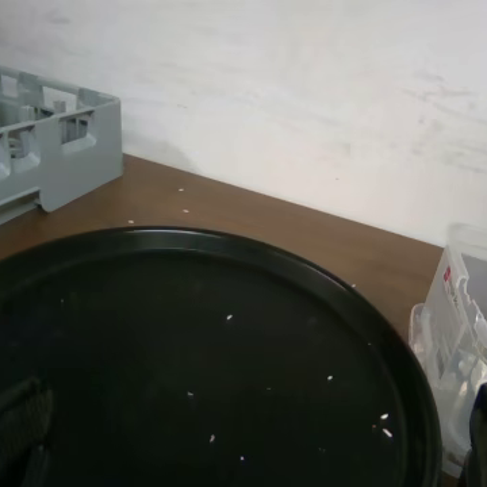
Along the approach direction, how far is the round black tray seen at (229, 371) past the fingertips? Roughly 19 centimeters.
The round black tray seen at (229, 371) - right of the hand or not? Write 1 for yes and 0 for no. 0
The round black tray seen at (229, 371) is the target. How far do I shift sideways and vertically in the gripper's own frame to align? 2 centimeters to the left; 16 centimeters down.
